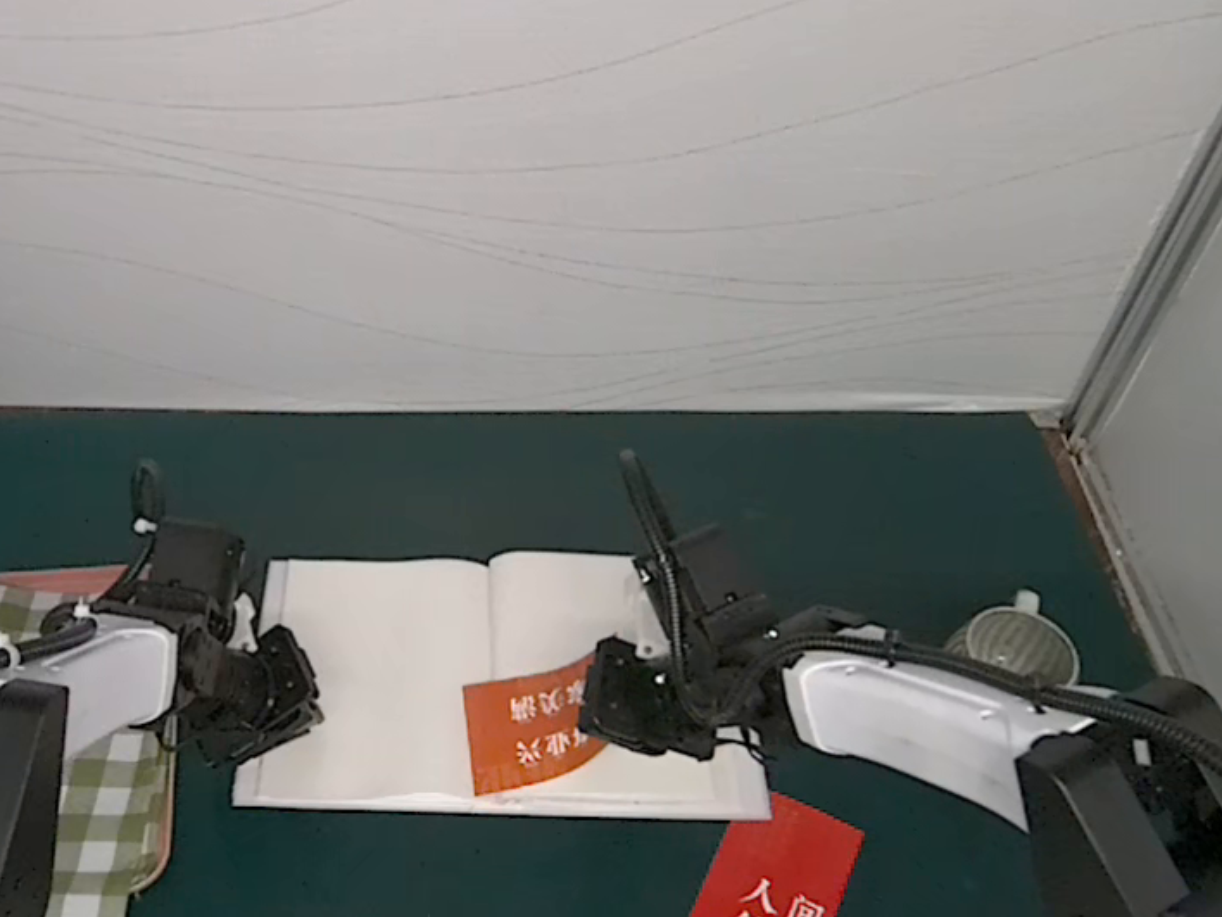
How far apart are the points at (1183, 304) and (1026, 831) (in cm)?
78.9
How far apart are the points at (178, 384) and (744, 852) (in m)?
0.680
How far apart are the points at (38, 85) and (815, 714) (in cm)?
75.3
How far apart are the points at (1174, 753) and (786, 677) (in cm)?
19.6
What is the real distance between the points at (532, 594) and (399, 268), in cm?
32.0
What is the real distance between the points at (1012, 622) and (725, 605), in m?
0.367
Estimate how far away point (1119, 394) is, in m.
1.211
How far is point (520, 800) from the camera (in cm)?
97.0
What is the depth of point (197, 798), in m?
0.981
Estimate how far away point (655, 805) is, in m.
0.968
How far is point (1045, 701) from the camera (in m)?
0.565
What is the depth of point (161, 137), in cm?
104.1
